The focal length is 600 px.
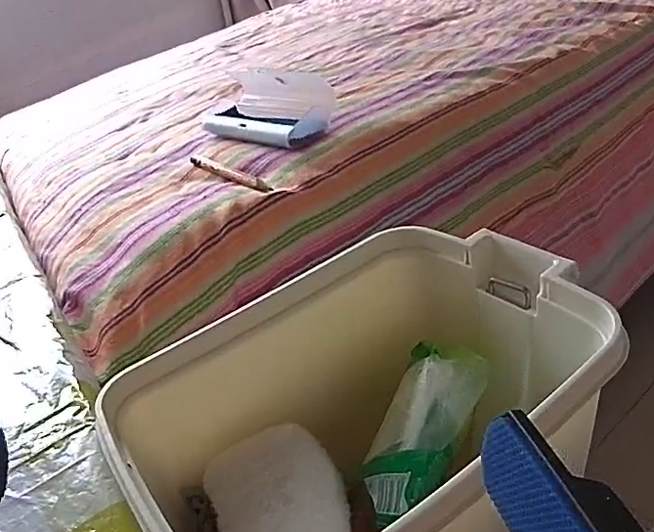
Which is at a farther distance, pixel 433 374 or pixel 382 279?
pixel 382 279

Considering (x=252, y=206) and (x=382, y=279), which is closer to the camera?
(x=382, y=279)

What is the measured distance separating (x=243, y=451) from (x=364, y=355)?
0.309 ft

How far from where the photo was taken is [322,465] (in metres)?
0.289

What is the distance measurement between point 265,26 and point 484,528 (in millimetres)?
1419

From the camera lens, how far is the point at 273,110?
23.21 inches

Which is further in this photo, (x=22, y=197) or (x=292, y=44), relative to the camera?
(x=292, y=44)

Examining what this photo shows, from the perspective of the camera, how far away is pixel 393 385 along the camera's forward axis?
0.369m

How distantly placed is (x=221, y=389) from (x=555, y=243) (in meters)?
0.470

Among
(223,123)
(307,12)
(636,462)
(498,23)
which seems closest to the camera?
(223,123)

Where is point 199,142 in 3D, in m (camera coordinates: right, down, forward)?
(-0.135, -0.133, 0.626)

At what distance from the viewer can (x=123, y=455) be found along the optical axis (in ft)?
0.802

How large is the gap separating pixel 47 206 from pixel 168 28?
2469mm

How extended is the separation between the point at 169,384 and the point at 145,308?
0.125m

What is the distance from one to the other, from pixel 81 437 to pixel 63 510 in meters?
0.047

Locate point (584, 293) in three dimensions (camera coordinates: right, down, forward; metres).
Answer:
(0.122, 0.013, 0.265)

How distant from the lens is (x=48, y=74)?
2534 mm

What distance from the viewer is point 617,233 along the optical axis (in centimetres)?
72.5

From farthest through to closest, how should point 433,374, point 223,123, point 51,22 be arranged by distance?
point 51,22, point 223,123, point 433,374

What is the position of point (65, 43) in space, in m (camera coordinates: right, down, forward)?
(-1.226, -1.072, 2.535)

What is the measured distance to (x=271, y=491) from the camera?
0.902ft

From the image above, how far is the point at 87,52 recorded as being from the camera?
8.555ft

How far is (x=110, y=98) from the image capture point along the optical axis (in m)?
1.102
